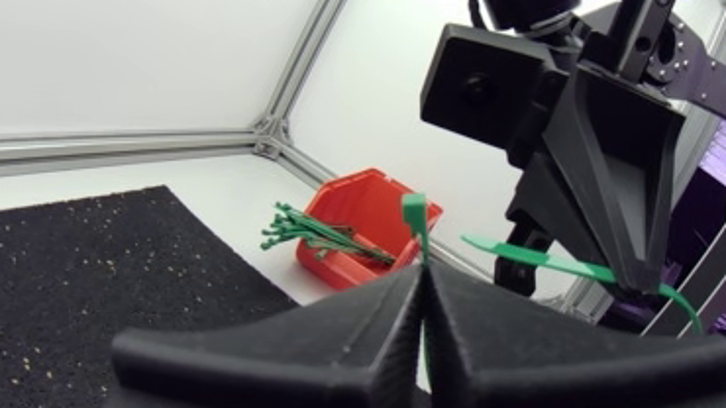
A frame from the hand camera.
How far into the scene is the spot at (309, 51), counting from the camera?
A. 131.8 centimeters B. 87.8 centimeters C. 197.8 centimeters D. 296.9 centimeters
B
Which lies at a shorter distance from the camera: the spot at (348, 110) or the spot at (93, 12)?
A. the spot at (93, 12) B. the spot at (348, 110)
A
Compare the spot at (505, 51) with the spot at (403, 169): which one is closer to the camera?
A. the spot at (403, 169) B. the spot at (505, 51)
B
